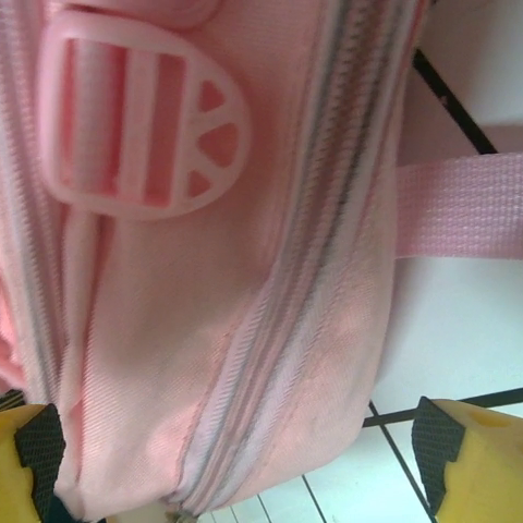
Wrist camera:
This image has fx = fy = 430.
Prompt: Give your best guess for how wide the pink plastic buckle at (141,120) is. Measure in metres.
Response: About 0.040 m.

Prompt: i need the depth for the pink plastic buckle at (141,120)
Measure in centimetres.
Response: About 8.0 cm.

